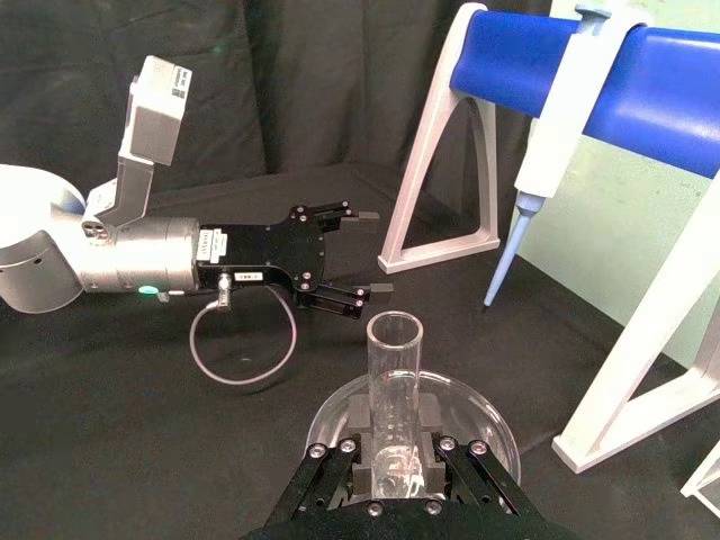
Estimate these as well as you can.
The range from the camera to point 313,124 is 30 in.
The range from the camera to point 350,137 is 31 in.
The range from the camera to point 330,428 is 8 in.
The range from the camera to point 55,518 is 11 in.
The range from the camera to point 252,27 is 25 in.
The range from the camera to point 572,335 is 17 in.
